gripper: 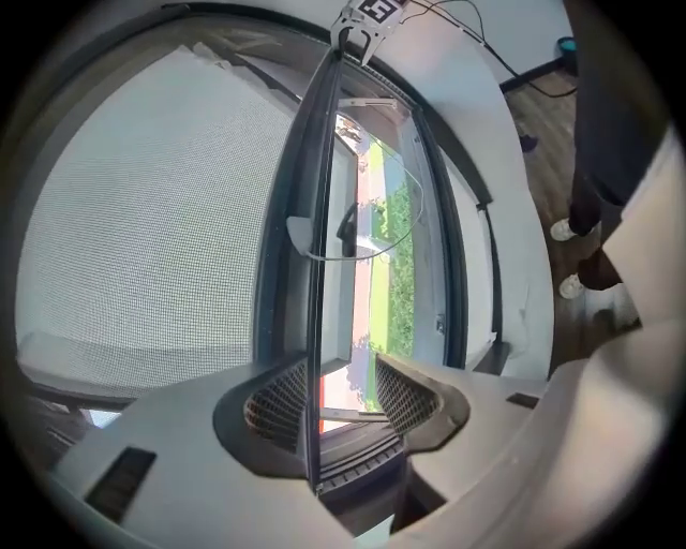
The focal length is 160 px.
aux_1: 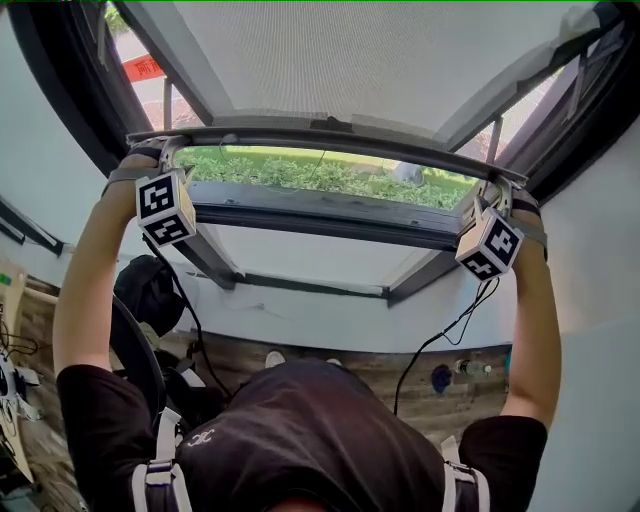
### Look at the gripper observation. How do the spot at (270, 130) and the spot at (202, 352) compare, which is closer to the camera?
The spot at (202, 352).

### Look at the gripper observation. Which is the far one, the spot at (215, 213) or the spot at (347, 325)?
The spot at (347, 325).

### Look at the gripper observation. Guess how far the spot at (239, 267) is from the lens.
Roughly 28.5 centimetres.

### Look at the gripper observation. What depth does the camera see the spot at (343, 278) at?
Roughly 51.1 centimetres.

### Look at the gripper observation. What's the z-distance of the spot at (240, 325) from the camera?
Roughly 27.6 centimetres.

